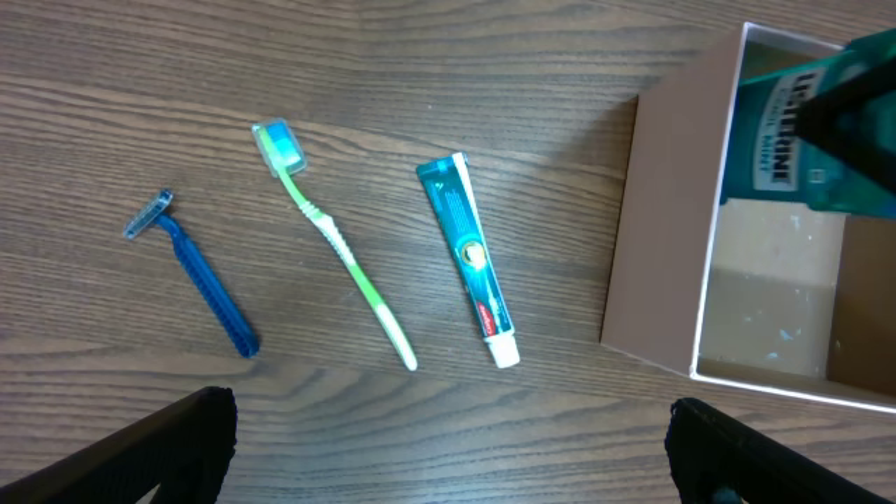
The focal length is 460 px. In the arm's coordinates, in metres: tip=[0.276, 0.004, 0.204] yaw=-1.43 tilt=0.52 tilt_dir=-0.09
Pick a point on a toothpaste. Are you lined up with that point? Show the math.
Toothpaste: at (443, 174)
Spot straight below the gripper: (406, 318)
Offset right in the image ≈ 0.023 m
Offset up in the image ≈ 0.097 m
Image right, in the arm's axes = (cos(yaw), sin(yaw)) = (cos(-1.43), sin(-1.43)) = (0.140, -0.990)
Image up, in the arm's axes = (-sin(yaw), cos(yaw)) = (0.990, 0.140)
Move = offset right · image right + offset up · image up = 0.023 · (0.140, -0.990) + 0.097 · (0.990, 0.140) = (0.099, -0.009) m
New position = tip + move = (0.276, 0.004) + (0.099, -0.009) = (0.375, -0.005) m
Distance to move = √(0.099² + (-0.009)²) = 0.099 m
Lined up (within 0.02 m)? 0.099 ≥ 0.02, so no
